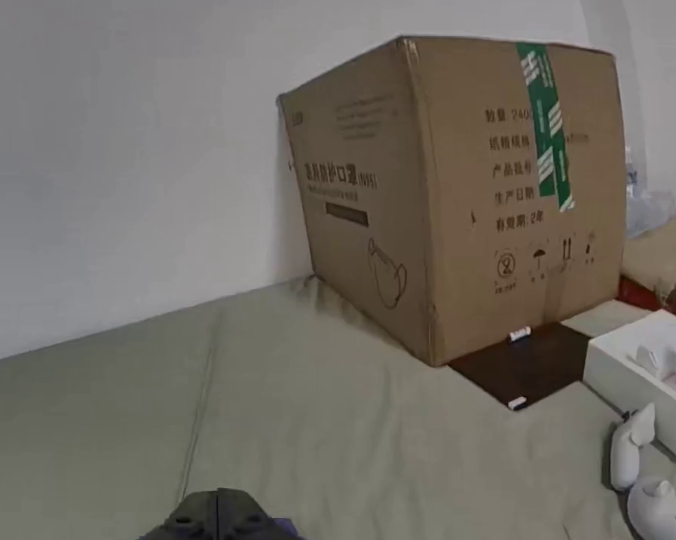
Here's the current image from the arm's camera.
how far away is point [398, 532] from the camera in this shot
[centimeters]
38.3 cm.
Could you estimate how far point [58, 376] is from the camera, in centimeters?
76.6 cm.
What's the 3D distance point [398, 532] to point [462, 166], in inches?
19.0 in.
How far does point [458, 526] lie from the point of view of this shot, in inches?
15.1 in.
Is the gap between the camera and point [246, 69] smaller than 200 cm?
Yes.
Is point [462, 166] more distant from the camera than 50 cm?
Yes.
